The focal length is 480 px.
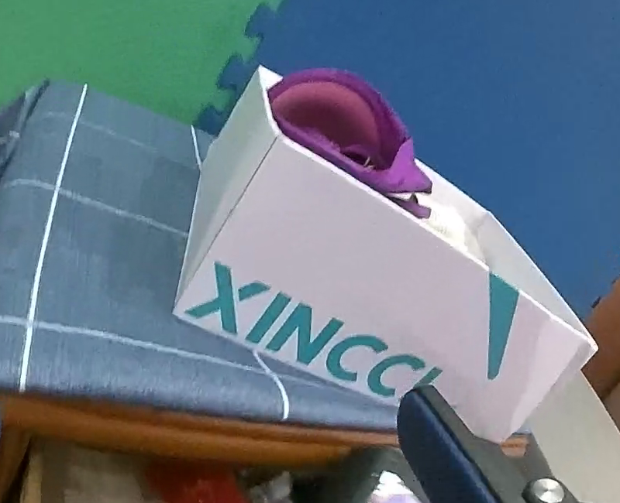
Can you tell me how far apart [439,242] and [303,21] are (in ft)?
1.33

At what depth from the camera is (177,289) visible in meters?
0.26

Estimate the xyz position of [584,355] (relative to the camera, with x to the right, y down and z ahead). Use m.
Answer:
(0.211, 0.075, 0.310)

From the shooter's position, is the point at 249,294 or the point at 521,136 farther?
the point at 521,136

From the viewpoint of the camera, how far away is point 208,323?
250 millimetres

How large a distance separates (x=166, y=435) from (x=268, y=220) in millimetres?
111

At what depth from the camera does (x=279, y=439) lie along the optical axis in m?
0.23

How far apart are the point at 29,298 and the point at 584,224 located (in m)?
0.92

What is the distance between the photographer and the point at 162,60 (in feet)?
1.69

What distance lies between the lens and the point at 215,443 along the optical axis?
213 mm

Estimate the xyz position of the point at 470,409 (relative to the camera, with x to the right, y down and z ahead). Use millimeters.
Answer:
(118, 109, 313)

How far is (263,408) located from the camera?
0.22 m

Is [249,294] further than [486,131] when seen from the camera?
No

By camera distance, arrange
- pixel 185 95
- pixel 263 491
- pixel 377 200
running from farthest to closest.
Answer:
pixel 185 95 → pixel 263 491 → pixel 377 200

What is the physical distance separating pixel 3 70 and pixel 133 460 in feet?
1.52

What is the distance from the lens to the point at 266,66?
21.87 inches

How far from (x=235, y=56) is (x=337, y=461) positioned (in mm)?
466

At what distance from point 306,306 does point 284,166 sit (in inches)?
3.10

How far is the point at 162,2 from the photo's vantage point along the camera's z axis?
18.84 inches

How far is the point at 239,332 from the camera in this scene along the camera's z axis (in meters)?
0.26

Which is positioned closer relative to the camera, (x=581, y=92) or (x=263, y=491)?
(x=263, y=491)

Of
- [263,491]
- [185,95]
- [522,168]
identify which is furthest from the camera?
[522,168]

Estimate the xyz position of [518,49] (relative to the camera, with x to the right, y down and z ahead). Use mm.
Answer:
(306, -274, 586)
